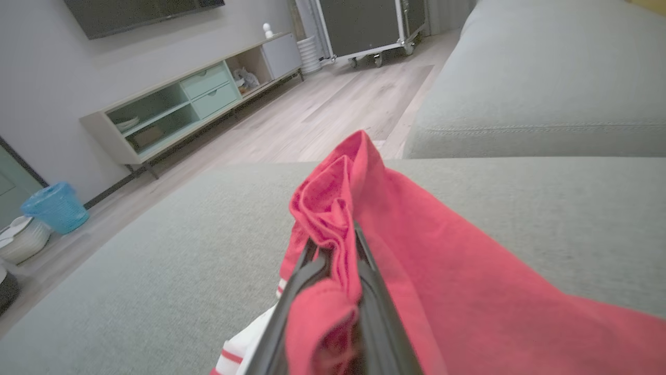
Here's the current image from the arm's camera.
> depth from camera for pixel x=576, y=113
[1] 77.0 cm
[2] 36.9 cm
2
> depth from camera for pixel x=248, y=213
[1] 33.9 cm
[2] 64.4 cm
1
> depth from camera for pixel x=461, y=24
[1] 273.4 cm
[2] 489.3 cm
1
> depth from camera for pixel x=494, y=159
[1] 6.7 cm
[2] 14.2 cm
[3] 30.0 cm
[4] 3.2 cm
3
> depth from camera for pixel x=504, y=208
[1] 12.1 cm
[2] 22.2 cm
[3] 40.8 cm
2
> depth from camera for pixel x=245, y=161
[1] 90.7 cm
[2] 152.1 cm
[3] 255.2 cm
2
